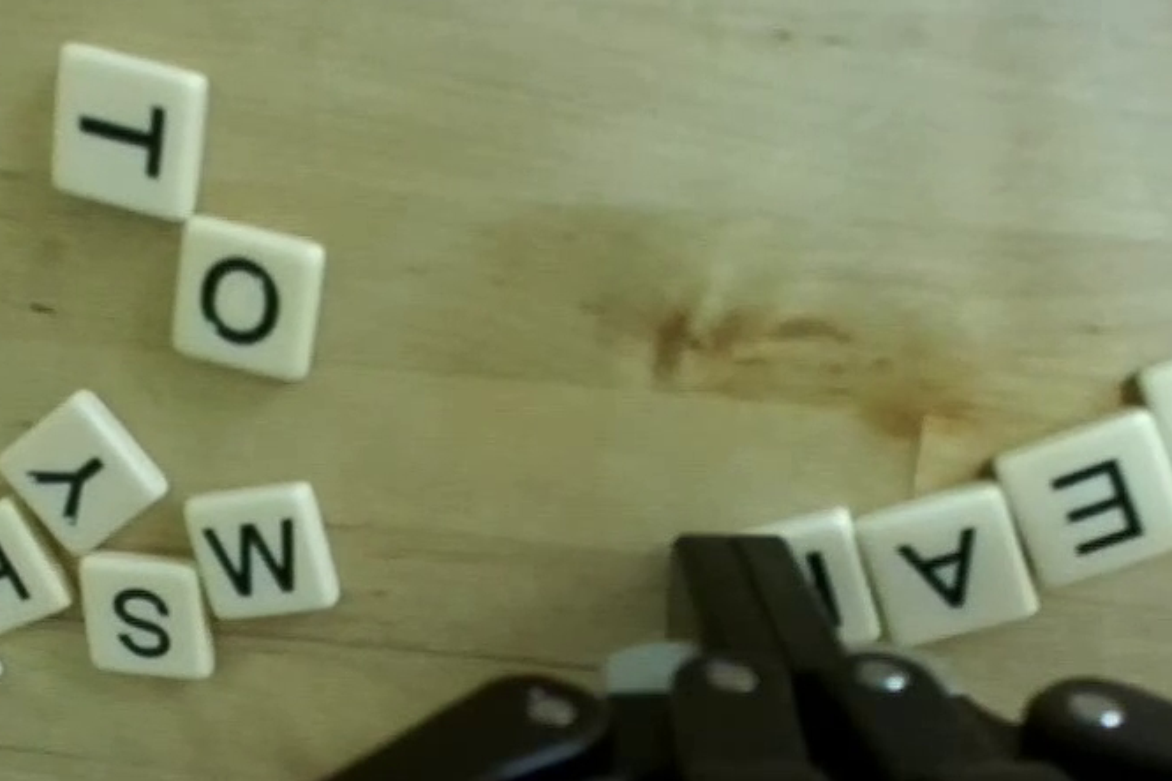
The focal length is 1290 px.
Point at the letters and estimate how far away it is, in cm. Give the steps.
Position in the image: (147, 617)
Endpoints: (83, 616), (207, 616)
Size in the image = 207 - 83 = 124 px
True size ≈ 1.9 cm
Depth = focal length × true size / size in the image = 1290 × 1.9 / 124 = 19.8 cm
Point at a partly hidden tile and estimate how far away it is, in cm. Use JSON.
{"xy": [845, 573], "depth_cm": 17.0}
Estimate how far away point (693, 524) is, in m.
0.17
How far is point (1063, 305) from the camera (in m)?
0.15
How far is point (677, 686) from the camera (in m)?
0.13
